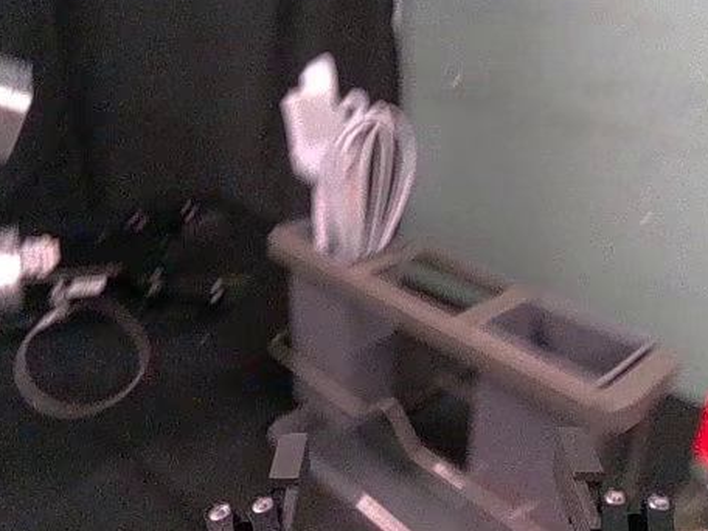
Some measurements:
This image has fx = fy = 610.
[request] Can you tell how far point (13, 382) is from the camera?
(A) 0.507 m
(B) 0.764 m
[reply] A
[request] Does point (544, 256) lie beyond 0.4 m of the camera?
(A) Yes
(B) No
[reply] A
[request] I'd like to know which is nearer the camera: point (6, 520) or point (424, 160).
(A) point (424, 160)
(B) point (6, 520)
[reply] B
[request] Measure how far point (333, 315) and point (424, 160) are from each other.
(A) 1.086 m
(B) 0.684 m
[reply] B
